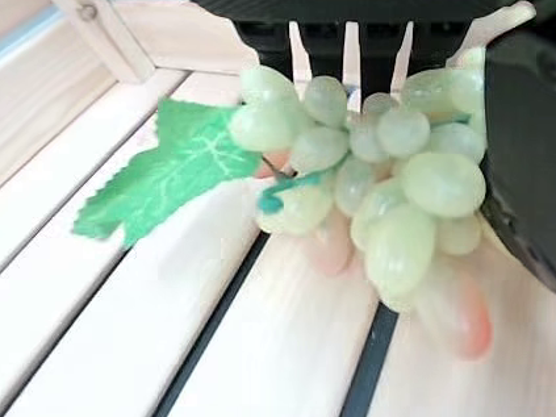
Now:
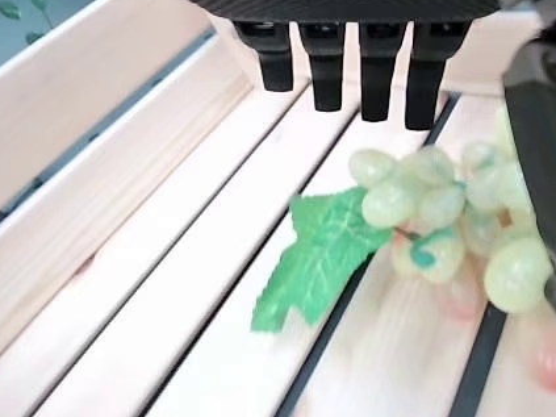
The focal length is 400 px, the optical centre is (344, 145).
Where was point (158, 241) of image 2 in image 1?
out of view
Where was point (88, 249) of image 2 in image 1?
out of view
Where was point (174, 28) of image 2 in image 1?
out of view
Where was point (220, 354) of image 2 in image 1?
out of view
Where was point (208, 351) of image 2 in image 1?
out of view
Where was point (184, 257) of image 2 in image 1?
out of view
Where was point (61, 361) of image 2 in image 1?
out of view
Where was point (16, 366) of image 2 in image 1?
out of view
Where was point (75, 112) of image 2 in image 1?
out of view
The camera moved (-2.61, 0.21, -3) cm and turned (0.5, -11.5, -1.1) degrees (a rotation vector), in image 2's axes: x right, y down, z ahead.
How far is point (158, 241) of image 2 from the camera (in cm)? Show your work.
In image 1: out of view, so can't triangulate
Depth by eye ≈ 26.2 cm
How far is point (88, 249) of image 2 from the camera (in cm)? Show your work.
In image 1: out of view, so can't triangulate
Depth by eye ≈ 27.6 cm
